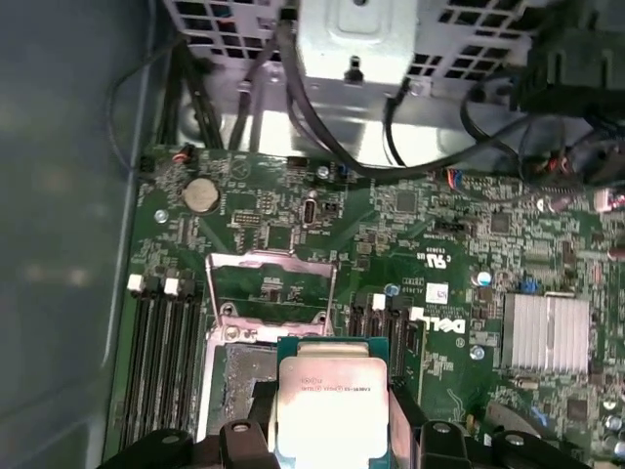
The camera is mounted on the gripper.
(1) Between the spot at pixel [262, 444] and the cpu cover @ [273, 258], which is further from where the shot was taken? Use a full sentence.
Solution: Of the pair the cpu cover @ [273, 258] and the spot at pixel [262, 444], the one farther out is the cpu cover @ [273, 258].
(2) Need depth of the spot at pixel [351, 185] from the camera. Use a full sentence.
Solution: From the viewpoint of this photo, the spot at pixel [351, 185] is 23.6 centimetres away.
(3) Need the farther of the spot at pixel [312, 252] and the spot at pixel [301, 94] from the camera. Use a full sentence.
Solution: From the camera's viewpoint, the farther of the spot at pixel [312, 252] and the spot at pixel [301, 94] is the spot at pixel [312, 252].
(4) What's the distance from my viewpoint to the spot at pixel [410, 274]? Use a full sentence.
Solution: In this image, the depth of the spot at pixel [410, 274] is roughly 23.2 centimetres.
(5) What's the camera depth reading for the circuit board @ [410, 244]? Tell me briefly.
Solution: The circuit board @ [410, 244] is at a depth of 23.3 centimetres.
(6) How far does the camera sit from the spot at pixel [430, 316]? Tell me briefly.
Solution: The depth of the spot at pixel [430, 316] is 22.9 centimetres.
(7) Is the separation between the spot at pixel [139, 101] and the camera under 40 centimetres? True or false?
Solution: True
